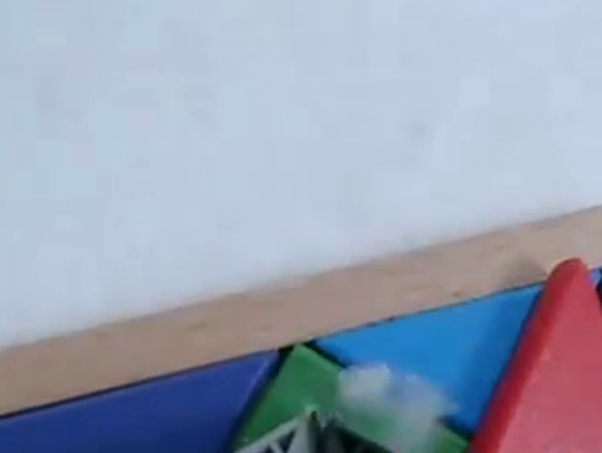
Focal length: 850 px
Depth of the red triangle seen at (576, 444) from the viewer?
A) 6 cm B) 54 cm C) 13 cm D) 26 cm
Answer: C
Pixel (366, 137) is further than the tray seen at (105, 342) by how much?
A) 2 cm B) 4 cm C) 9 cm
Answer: A
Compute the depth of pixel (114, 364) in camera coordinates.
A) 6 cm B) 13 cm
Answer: B
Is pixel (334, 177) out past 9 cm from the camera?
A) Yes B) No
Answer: A
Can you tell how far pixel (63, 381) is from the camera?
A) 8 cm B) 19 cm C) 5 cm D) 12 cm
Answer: D
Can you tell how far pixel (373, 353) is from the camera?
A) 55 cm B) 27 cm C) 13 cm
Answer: C
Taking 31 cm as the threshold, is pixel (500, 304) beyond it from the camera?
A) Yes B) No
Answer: B
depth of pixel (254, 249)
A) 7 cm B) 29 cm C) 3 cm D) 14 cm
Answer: D
